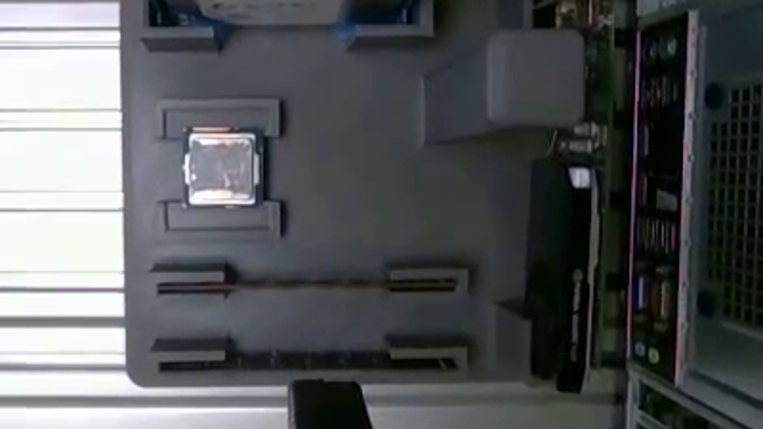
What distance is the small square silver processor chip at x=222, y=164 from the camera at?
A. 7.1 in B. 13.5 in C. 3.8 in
B
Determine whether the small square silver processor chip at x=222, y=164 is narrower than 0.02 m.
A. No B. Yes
A
